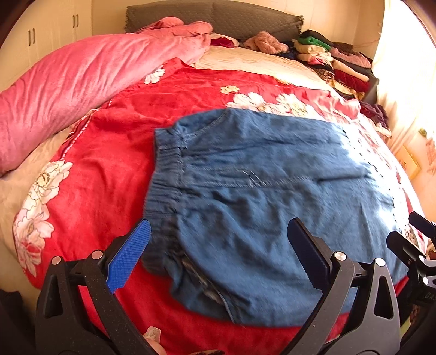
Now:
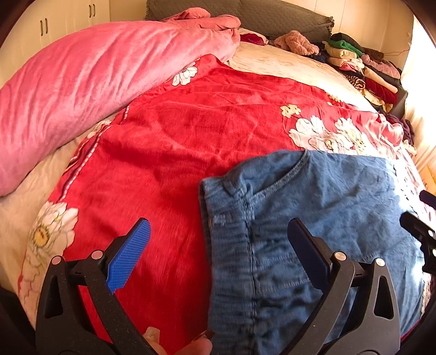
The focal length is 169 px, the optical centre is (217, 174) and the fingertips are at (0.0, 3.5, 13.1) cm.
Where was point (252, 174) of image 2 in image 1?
[186, 122]
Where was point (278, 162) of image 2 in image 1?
[205, 114]
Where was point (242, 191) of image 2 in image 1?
[179, 131]
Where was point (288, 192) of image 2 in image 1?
[213, 132]
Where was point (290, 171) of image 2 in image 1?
[215, 120]
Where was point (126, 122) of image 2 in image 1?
[110, 107]
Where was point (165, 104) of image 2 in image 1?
[137, 94]
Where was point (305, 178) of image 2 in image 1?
[227, 123]
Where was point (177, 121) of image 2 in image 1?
[144, 103]
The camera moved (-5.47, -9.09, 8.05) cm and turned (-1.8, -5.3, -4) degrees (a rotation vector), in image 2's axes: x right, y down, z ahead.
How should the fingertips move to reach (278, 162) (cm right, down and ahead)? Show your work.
Match in image 1: (205, 114)
Lens distortion: too large to triangulate
Depth: about 17.8 cm
Right of the camera: about 6.7 cm
Down from the camera: about -1.3 cm
From the fingertips = (right, down, depth) - fingertips = (6.7, -1.3, 17.8) - (0.0, 3.5, 13.1) = (6.7, -4.8, 4.7) cm
Between the fingers? no
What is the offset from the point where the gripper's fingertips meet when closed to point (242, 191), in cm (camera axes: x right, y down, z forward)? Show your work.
Match in image 1: (179, 131)
Lens distortion: small
Corrected for the turn = (179, 131) rotated by (1.8, 5.3, 4) degrees = (198, 124)
Disparity in y = 124 - 191 = -67 px
Pixels from centre = 124 - 174 = -50 px
Depth = (focal length * move down - pixels from centre * move ahead) / disparity = (169 * (-9.09) - (-50) * 8.05) / (-67) = (-1536.21 - (-402.5)) / (-67) = -1133.71 / (-67) = 16.9 cm
Right of the camera = (x - centre x) * depth / focal length = (242 - 217) * 16.9 / 169 = 2.5 cm
Down from the camera = (y - centre y) * depth / focal length = (191 - 174) * 16.9 / 169 = 1.7 cm
From the fingertips = (right, down, depth) - fingertips = (2.5, 1.7, 16.9) - (0.0, 3.5, 13.1) = (2.5, -1.8, 3.8) cm
Between the fingers? no
